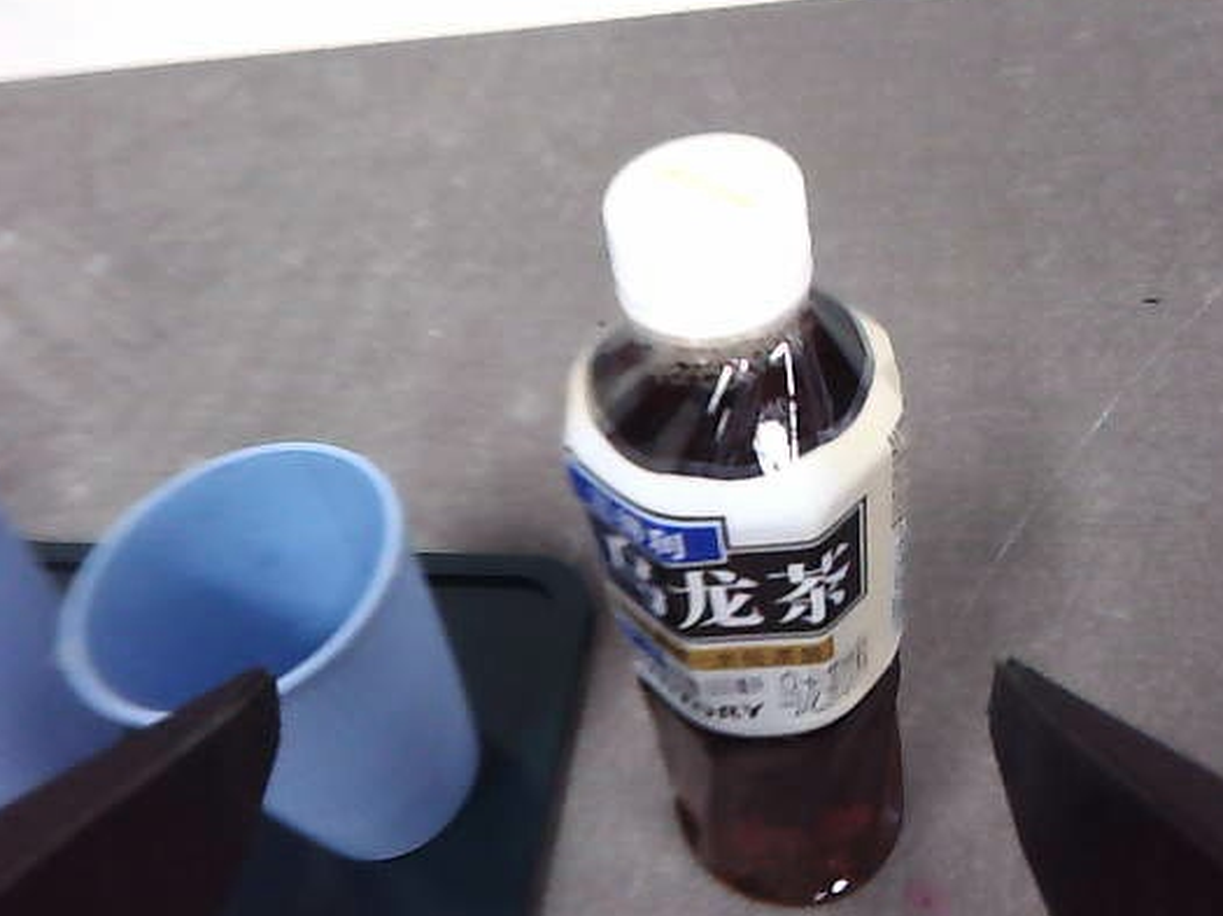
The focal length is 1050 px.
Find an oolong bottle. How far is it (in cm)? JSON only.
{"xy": [753, 527], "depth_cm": 16.5}
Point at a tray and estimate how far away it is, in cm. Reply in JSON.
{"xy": [495, 826], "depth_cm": 30.4}
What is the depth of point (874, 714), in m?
0.223
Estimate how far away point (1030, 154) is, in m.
0.482
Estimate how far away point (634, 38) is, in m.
0.622
